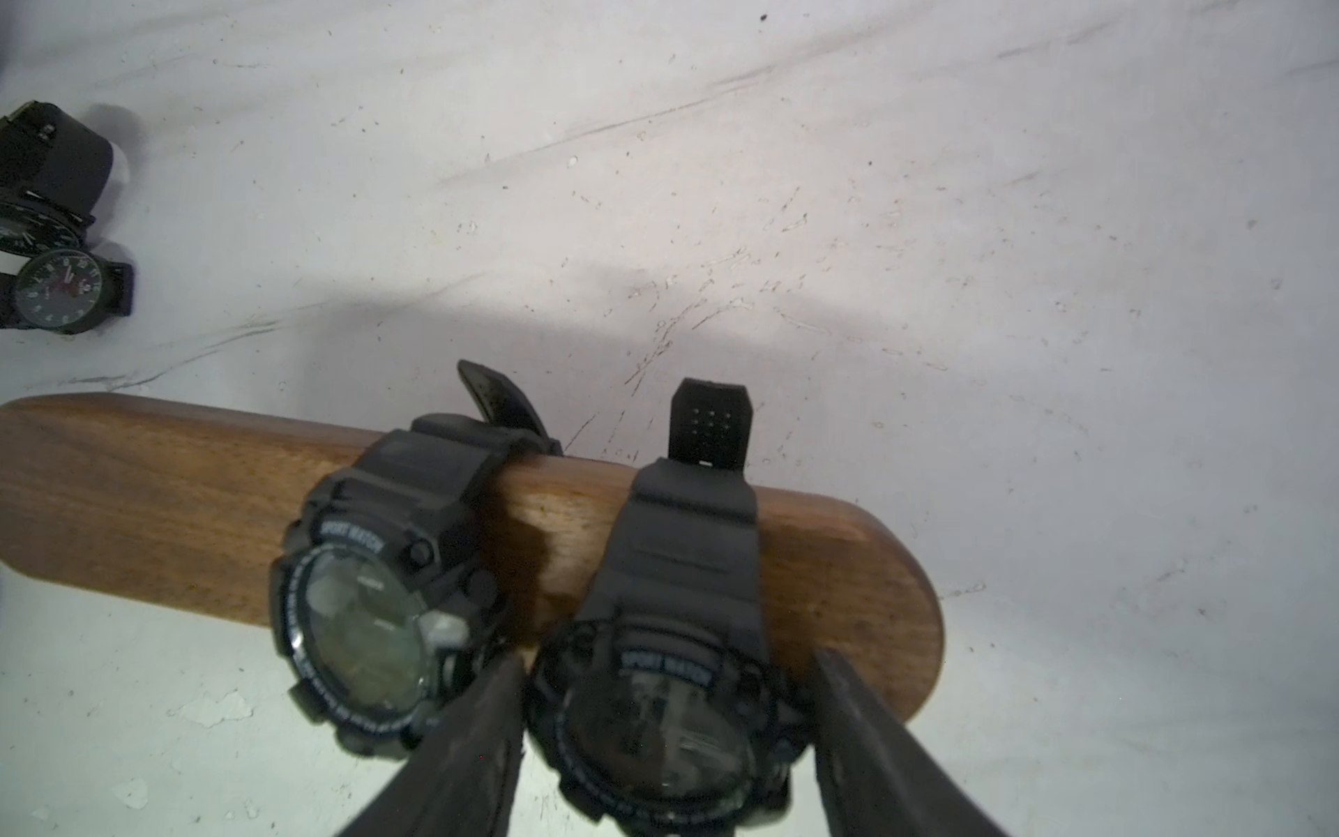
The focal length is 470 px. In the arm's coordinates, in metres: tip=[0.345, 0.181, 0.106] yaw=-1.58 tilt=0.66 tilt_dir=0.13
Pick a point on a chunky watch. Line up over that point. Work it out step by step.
Chunky watch: at (653, 716)
Where the gripper would land: (664, 676)
Offset right in the picture ≈ -0.001 m
Offset up in the picture ≈ -0.002 m
Picture right, in the arm's axes = (cos(yaw), sin(yaw)) = (cos(-1.58), sin(-1.58)) = (-0.009, -1.000)
Picture up, in the arm's axes = (-sin(yaw), cos(yaw)) = (1.000, -0.009)
Move = offset right · picture right + offset up · picture up = -0.001 · (-0.009, -1.000) + (-0.002) · (1.000, -0.009) = (-0.002, 0.001) m
New position = tip + move = (0.345, 0.181) + (-0.002, 0.001) = (0.343, 0.182) m
Distance to move = √((-0.002)² + 0.001²) = 0.002 m
Already lined up (within 0.02 m)? 0.002 < 0.02, so yes
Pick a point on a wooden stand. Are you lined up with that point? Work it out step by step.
Wooden stand: at (183, 493)
Where the gripper would land: (664, 676)
Offset right in the picture ≈ -0.124 m
Offset up in the picture ≈ 0.034 m
Picture right, in the arm's axes = (cos(yaw), sin(yaw)) = (cos(-1.58), sin(-1.58)) = (-0.009, -1.000)
Picture up, in the arm's axes = (-sin(yaw), cos(yaw)) = (1.000, -0.009)
Move = offset right · picture right + offset up · picture up = -0.124 · (-0.009, -1.000) + 0.034 · (1.000, -0.009) = (0.035, 0.124) m
New position = tip + move = (0.345, 0.181) + (0.035, 0.124) = (0.380, 0.305) m
Distance to move = √(0.035² + 0.124²) = 0.129 m
Lined up (within 0.02 m)? 0.129 ≥ 0.02, so no
